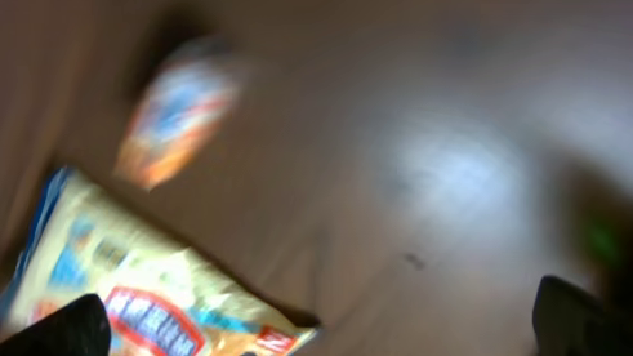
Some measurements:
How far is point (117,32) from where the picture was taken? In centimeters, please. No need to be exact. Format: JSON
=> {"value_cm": 25}
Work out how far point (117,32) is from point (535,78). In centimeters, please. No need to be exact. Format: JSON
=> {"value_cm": 25}
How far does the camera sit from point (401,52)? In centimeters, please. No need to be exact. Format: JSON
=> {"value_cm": 24}
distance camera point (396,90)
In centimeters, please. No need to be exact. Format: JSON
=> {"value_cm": 24}
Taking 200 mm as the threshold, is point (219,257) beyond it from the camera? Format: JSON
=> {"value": true}
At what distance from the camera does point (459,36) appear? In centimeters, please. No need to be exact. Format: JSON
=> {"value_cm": 23}
